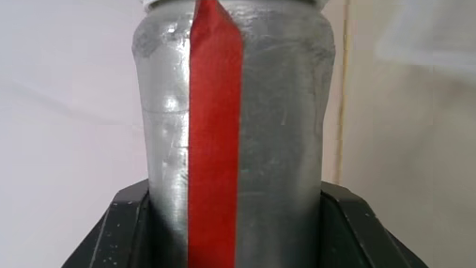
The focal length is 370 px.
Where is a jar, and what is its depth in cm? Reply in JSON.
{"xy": [234, 162], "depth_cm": 6.9}
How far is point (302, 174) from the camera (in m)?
0.074
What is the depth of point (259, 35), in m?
0.066
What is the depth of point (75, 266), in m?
0.065
